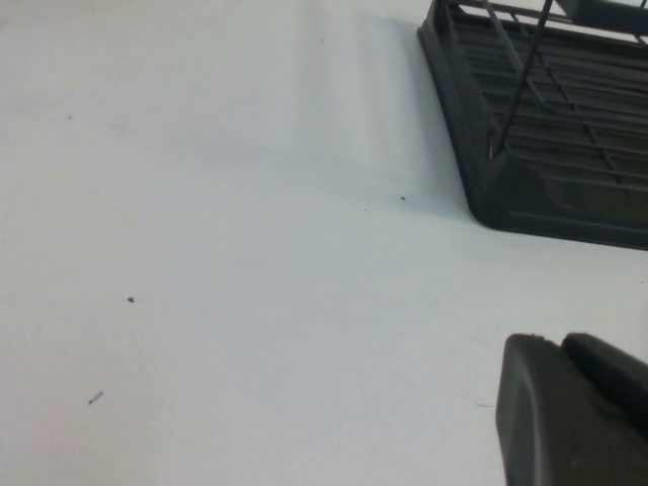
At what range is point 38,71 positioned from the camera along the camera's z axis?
43.6 centimetres

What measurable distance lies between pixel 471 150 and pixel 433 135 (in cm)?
5.7

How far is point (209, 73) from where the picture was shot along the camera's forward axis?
467 mm

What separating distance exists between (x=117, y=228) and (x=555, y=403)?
0.278m

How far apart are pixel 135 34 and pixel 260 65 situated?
0.107m

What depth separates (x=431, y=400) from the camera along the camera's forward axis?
26.4 cm

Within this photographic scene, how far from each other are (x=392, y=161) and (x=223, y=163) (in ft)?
0.365

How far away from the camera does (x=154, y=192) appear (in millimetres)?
350

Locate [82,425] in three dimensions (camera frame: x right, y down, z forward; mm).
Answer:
(-90, 67, 237)

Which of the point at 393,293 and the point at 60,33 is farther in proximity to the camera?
the point at 60,33

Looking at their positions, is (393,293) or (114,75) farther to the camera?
(114,75)

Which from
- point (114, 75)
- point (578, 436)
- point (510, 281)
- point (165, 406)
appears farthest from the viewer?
point (114, 75)

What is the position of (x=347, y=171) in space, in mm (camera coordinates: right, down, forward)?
(19, -51, 391)

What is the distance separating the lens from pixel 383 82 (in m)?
0.494

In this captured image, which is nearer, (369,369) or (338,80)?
(369,369)

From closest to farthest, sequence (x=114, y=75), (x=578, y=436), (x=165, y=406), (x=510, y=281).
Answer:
(x=578, y=436), (x=165, y=406), (x=510, y=281), (x=114, y=75)

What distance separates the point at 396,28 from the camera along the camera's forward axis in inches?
23.02

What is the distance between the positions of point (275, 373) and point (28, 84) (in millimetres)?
290

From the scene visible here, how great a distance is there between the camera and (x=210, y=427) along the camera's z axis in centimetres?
24.2

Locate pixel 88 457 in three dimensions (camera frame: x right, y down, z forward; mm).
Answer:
(-84, 76, 227)

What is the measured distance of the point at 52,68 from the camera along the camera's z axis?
1.451 ft

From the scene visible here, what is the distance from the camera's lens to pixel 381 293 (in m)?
0.310

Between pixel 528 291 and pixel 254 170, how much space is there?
0.175m
